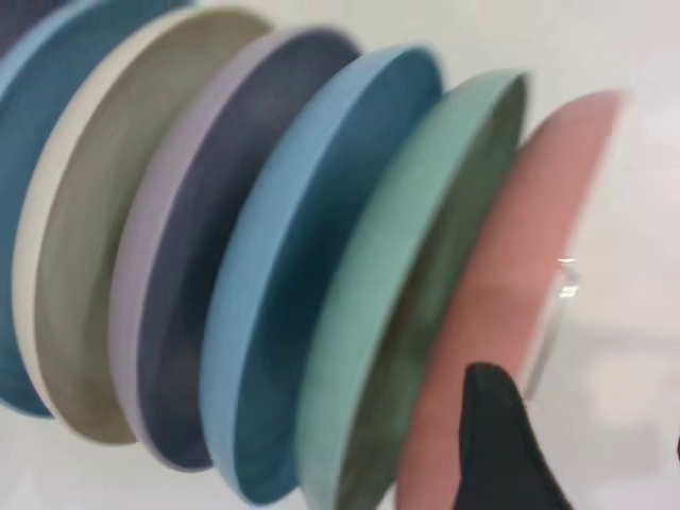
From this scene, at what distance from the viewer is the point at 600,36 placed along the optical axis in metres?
0.366

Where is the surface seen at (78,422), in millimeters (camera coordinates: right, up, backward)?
(-103, -61, -251)

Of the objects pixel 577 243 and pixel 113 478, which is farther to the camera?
pixel 113 478

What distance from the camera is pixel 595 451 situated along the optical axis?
14.23 inches

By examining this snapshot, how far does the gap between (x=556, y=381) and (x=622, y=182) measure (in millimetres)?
117

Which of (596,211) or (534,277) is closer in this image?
(534,277)

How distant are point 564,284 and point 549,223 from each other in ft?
0.675

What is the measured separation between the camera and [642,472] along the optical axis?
356 millimetres

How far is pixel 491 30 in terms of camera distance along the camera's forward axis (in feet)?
1.243

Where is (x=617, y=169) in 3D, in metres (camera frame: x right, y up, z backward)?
(0.150, 0.052, -0.363)

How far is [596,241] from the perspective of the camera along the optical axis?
36.4cm

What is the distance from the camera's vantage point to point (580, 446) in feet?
1.191

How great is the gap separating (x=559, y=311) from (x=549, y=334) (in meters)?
0.021

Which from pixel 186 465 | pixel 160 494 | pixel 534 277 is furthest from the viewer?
pixel 160 494

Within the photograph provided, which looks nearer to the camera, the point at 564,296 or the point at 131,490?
the point at 564,296

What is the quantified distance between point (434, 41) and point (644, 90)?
0.394 ft

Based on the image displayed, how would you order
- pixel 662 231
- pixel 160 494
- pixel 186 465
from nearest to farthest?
1. pixel 186 465
2. pixel 662 231
3. pixel 160 494

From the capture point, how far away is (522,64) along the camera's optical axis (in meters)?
0.375

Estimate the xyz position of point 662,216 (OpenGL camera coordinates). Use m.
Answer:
(0.172, 0.025, -0.358)

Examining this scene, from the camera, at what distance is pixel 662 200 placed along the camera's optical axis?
358 mm

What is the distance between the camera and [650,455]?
0.355 metres

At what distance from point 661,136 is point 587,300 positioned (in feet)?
0.321
